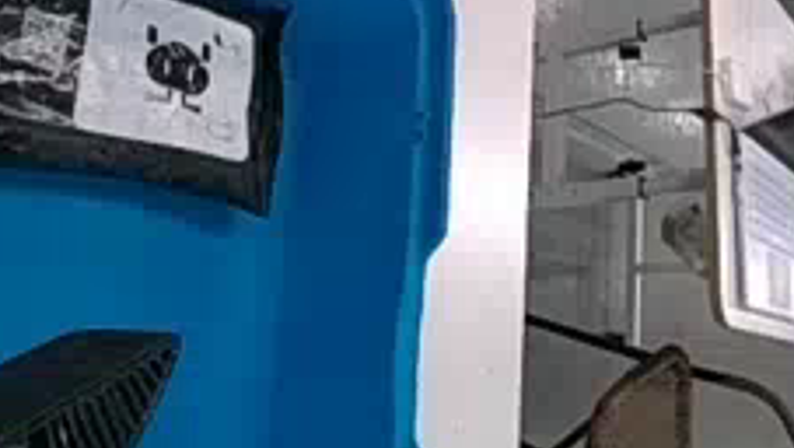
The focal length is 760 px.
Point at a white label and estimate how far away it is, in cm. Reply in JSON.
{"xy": [173, 54], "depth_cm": 27.2}
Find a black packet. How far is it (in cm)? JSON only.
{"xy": [89, 68], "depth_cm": 24.7}
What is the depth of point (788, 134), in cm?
109.7
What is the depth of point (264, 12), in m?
0.315
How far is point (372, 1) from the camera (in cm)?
32.9
